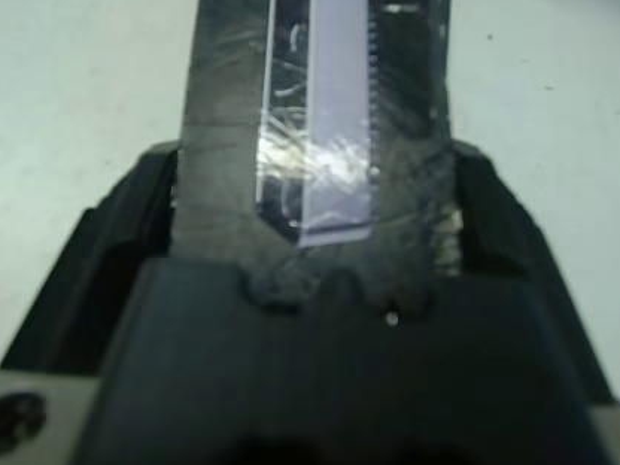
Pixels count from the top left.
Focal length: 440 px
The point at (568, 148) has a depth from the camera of 6 inches.
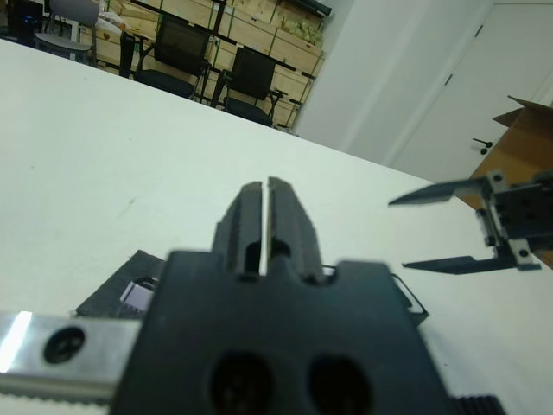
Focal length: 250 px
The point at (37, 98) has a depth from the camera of 13 inches.
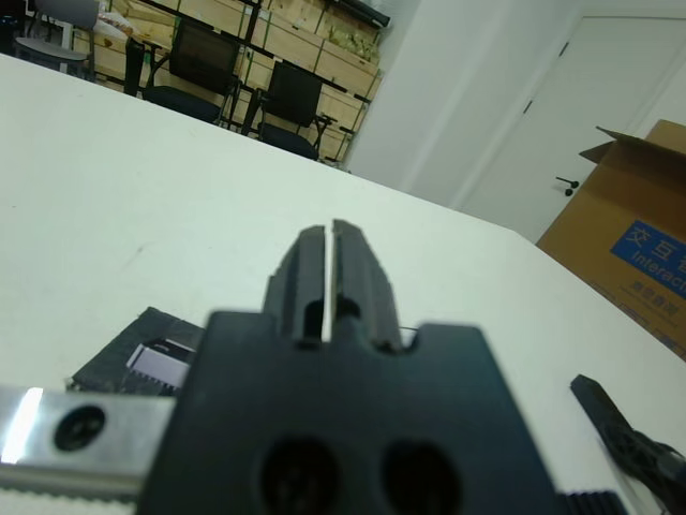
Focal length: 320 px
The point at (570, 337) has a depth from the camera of 17 inches.
